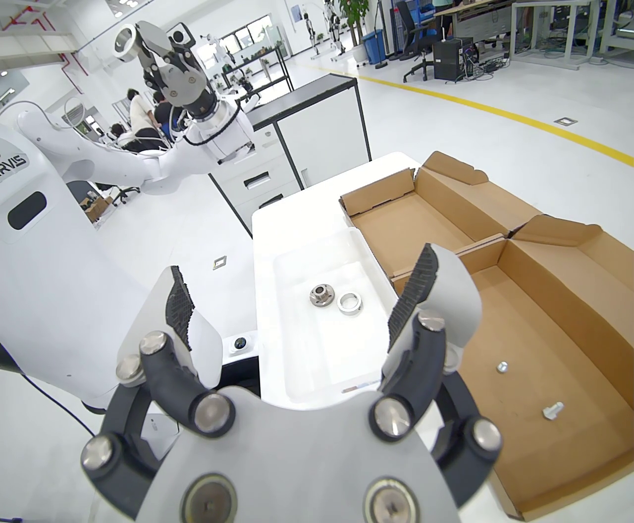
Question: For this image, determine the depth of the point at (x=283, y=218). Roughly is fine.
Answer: That's 32 in.

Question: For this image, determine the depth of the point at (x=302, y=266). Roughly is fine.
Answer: That's 22 in.

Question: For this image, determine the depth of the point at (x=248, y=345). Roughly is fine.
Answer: That's 25 in.

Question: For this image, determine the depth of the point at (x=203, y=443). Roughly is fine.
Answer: That's 2 in.

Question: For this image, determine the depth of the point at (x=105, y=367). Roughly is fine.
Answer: That's 15 in.

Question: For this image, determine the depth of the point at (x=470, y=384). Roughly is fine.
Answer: That's 13 in.

